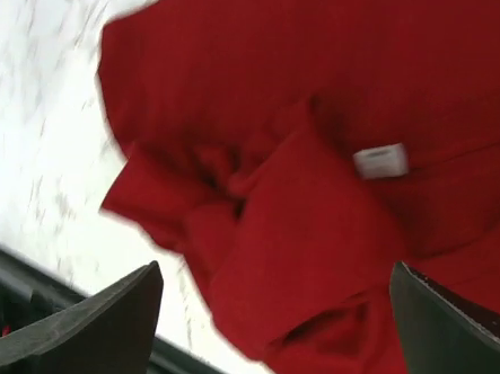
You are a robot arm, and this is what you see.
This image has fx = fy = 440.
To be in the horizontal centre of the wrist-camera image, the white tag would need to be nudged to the left.
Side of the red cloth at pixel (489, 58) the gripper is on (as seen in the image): left
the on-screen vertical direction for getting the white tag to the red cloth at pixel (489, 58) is up
